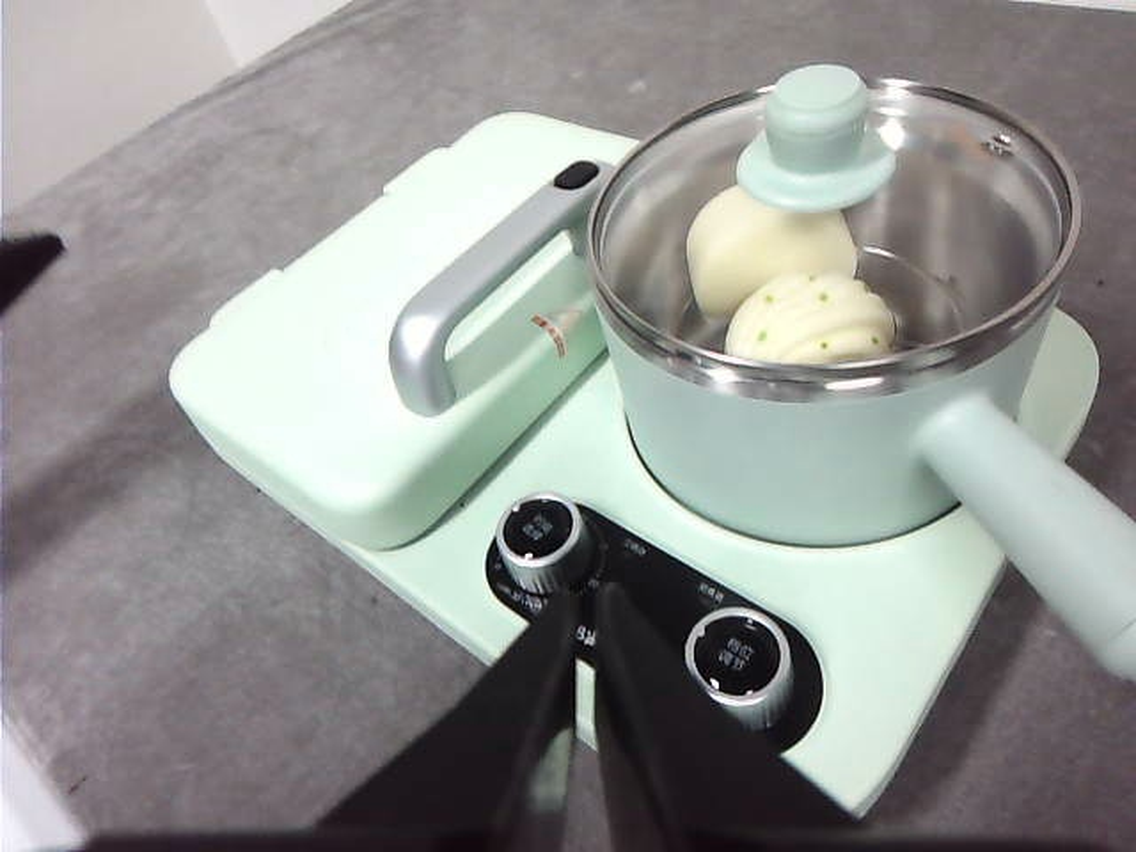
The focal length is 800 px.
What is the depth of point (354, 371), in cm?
35.1
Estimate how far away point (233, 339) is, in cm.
38.6
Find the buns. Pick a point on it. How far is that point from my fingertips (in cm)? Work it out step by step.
Where the fingertips would meet: at (588, 615), depth ≈ 12.3 cm
Buns: at (794, 286), depth ≈ 28.8 cm
Ahead = object depth - fingertip depth = 28.8 - 12.3 = 16.5 cm
Right of the fingertips ≈ 7.5 cm
Down from the fingertips ≈ -7.9 cm
Straight-line distance = sqrt(ahead^2 + right^2 + down^2) = sqrt(16.5^2 + 7.5^2 + (-7.9)^2) = 19.8 cm
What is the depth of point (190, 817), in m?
0.33
